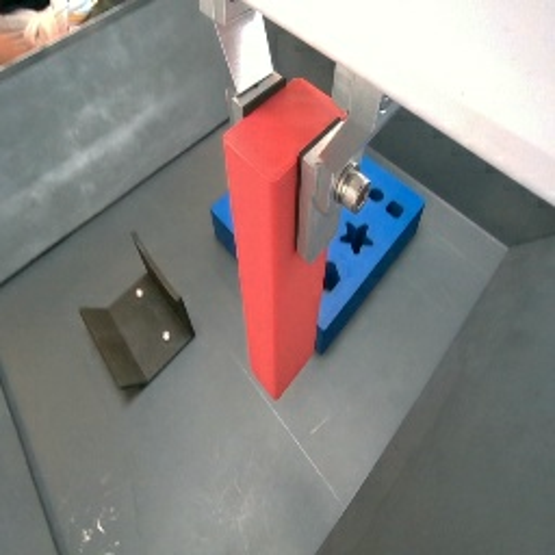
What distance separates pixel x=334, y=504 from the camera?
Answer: 37.0 centimetres
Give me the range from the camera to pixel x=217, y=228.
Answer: 53.1 centimetres
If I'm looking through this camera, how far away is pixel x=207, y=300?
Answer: 50.2 centimetres
